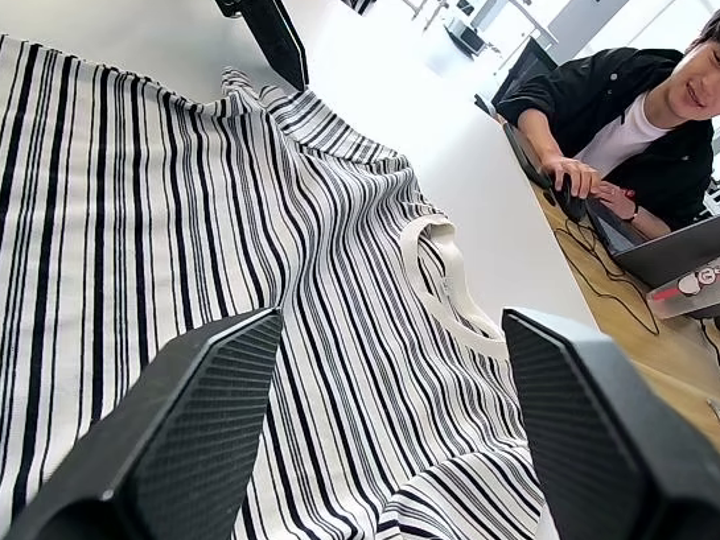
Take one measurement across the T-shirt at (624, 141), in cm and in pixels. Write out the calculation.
Physical size ~ 9.1 cm
Opposite edges: (608, 123), (635, 153)
Apparent size = sqrt((635 - 608)**2 + (153 - 123)**2) = 40 px
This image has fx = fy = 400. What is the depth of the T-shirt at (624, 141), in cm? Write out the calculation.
Depth = focal length * physical size / apparent size = 400 * 9.1 / 40 = 91.0 cm
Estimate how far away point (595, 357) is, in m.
0.07
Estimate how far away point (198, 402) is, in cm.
6.5
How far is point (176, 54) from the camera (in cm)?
29.8
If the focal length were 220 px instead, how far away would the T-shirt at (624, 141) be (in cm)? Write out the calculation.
Depth = focal length * physical size / apparent size = 220 * 9.1 / 40 = 50.0 cm
